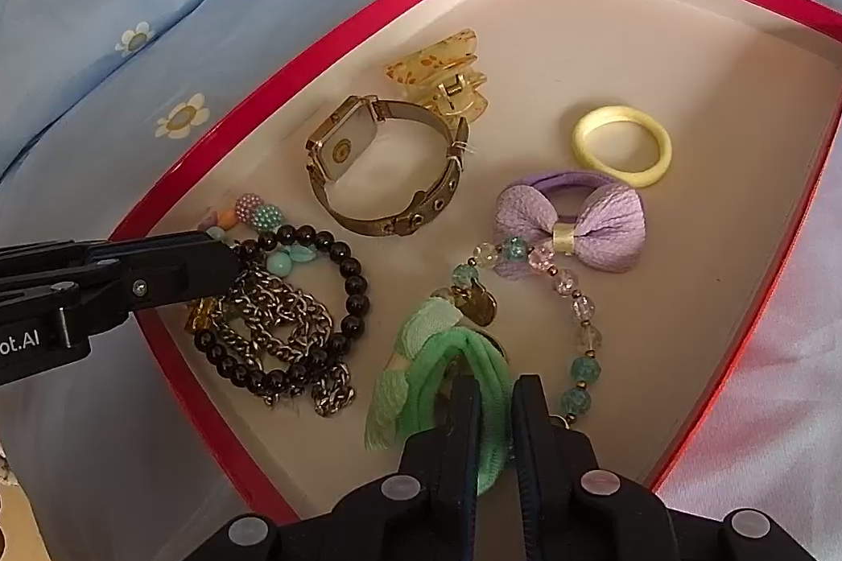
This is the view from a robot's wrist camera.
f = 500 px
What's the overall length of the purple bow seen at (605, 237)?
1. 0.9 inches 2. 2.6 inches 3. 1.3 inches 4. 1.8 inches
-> 4. 1.8 inches
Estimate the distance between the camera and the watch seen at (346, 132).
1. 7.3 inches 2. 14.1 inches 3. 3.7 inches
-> 1. 7.3 inches
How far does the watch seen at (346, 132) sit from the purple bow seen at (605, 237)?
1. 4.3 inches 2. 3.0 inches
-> 1. 4.3 inches
